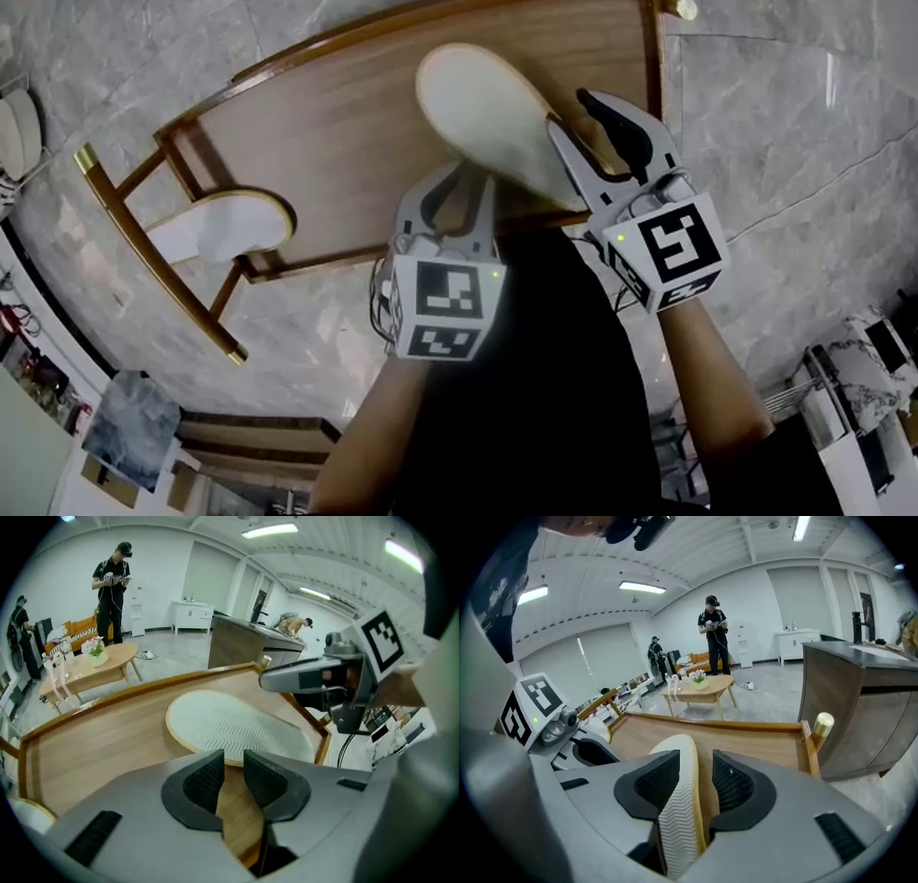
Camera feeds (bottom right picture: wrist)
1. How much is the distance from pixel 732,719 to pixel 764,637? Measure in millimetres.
I'd say 2518 millimetres.
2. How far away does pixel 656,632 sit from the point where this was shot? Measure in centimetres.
Roughly 365.7 centimetres from the viewpoint.
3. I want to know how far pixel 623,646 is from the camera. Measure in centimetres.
Maybe 294.4 centimetres.
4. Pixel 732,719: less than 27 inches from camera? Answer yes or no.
No
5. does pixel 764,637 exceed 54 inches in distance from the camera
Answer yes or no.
Yes
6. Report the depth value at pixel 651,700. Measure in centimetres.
284.5 centimetres, roughly.
